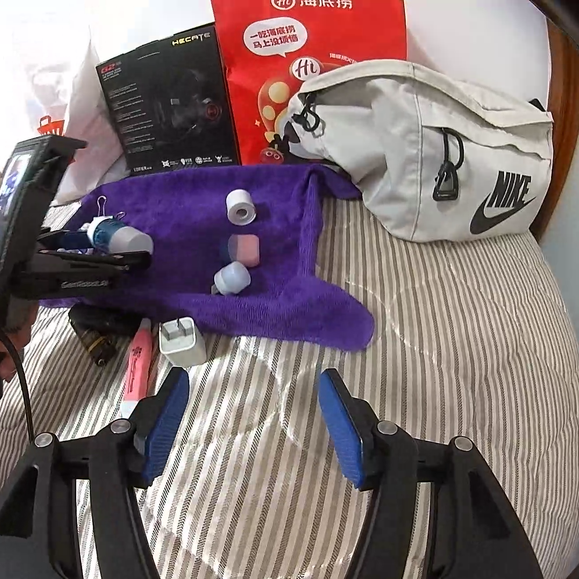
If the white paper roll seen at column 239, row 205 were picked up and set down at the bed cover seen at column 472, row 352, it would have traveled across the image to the right.
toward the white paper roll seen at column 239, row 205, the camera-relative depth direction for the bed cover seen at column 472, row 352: farther
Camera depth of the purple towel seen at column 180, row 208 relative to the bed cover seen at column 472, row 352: farther.
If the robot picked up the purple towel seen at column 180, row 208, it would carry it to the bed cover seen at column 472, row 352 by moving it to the right in the frame.
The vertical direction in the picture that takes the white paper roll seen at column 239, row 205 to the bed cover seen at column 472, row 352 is down.
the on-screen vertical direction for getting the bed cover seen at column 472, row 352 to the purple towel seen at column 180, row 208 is up
